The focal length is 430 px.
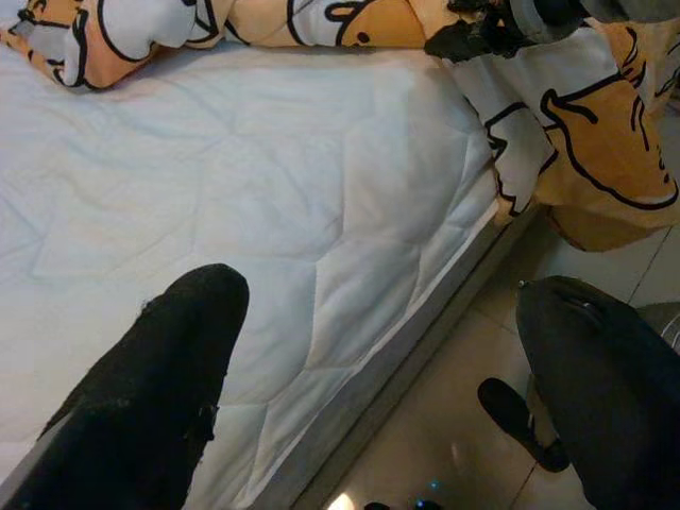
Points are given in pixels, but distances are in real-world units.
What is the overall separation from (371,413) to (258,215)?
0.36 m

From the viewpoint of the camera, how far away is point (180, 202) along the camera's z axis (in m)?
0.34

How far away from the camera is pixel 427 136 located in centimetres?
37.7

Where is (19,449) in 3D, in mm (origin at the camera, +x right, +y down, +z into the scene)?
(-198, 116, 267)

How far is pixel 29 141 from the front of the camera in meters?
0.38

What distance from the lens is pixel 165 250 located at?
0.32 meters

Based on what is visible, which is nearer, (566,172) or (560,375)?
(560,375)

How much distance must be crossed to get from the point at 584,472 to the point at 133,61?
1.454ft

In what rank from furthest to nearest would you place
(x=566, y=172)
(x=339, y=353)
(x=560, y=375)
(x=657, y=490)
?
(x=566, y=172), (x=339, y=353), (x=560, y=375), (x=657, y=490)

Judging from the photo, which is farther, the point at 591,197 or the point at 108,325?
the point at 591,197

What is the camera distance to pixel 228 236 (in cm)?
32.4

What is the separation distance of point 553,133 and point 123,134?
379mm

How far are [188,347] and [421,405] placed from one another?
2.623 feet

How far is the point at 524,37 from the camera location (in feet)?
0.88

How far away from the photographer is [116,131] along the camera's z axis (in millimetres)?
375

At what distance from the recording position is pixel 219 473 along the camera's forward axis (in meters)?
0.30

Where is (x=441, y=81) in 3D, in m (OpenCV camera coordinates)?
(0.087, -0.159, 0.384)

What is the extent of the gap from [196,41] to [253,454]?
0.35 m

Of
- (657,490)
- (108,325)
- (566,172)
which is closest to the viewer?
(657,490)

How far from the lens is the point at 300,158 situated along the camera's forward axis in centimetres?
35.1

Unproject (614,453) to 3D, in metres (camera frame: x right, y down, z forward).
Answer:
(0.041, 0.029, 0.066)

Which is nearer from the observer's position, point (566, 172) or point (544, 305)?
point (544, 305)

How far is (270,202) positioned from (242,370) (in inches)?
4.98
